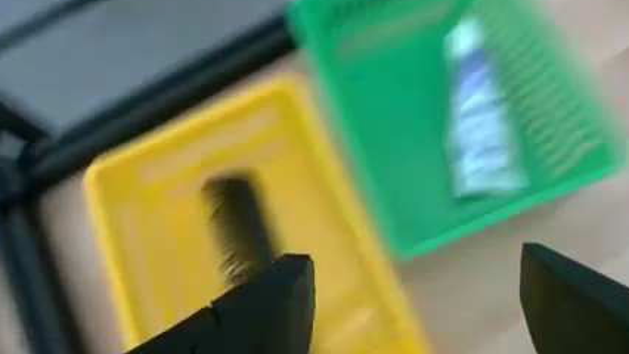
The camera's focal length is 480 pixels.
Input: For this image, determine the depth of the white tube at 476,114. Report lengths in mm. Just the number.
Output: 252
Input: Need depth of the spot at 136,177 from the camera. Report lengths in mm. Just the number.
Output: 257
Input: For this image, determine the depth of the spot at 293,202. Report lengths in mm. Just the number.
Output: 274
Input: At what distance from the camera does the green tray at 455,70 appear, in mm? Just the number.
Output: 265
